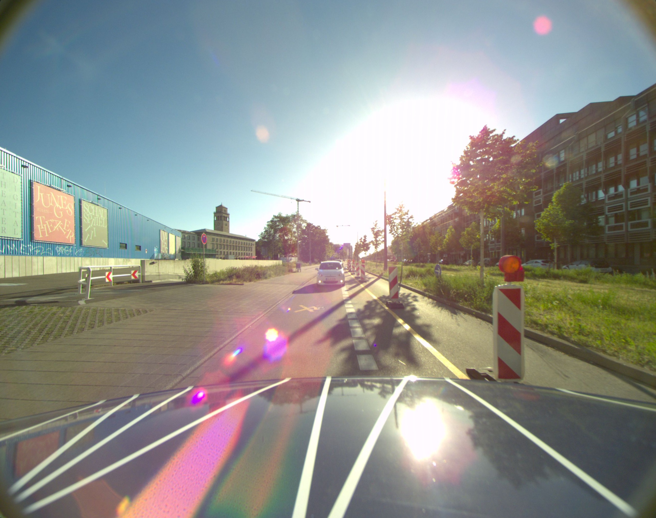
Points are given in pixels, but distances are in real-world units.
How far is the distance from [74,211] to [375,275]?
27.4 metres

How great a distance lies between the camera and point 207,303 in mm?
8283

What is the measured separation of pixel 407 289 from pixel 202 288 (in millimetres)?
10337

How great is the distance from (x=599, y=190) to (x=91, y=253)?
63.1m

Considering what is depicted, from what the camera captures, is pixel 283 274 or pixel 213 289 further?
pixel 283 274

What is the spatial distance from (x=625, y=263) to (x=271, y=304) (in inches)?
1765

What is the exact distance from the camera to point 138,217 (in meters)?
32.9

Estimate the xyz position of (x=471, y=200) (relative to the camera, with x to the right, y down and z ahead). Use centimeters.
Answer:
(467, -201, 757)

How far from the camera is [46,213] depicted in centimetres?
1746

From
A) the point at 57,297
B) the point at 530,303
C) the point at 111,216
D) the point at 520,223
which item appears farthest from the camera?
the point at 520,223

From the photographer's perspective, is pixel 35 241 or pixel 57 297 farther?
pixel 35 241

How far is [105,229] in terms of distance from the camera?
2508cm

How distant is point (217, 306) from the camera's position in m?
7.81

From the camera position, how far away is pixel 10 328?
16.5 ft

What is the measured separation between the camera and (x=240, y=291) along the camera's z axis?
36.1 ft

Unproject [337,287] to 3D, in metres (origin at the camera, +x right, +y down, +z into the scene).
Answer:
(0.51, 1.54, 13.48)

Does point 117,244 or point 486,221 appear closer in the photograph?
point 486,221

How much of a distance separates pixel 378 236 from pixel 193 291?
2255cm

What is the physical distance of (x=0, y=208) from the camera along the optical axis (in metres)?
14.2

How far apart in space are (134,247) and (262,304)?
33.8 metres

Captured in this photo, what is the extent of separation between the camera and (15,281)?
46.2ft

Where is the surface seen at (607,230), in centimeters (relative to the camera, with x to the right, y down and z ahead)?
(3665, -410, 3037)

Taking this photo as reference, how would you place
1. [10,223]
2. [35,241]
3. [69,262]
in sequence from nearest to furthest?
[10,223], [35,241], [69,262]
